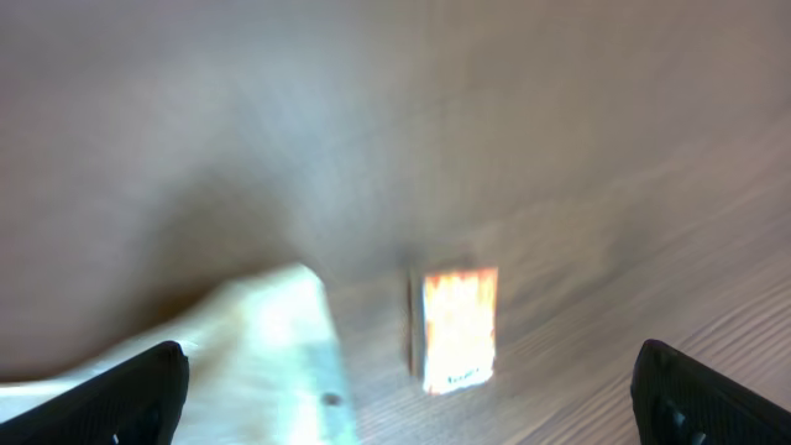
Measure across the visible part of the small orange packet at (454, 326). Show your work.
Physical size ≈ 7.9 cm
Edge pixels: (454, 271), (454, 389)
Size in pixels = 389 - 271 = 118 px
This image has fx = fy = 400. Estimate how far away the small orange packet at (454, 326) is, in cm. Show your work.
Depth = focal length * physical size / size in pixels = 400 * 7.9 / 118 = 26.8 cm
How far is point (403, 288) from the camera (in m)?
0.279
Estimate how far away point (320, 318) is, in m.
0.250
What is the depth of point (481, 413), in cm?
30.5
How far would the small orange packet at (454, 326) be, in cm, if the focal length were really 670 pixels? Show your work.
Depth = focal length * physical size / size in pixels = 670 * 7.9 / 118 = 44.9 cm
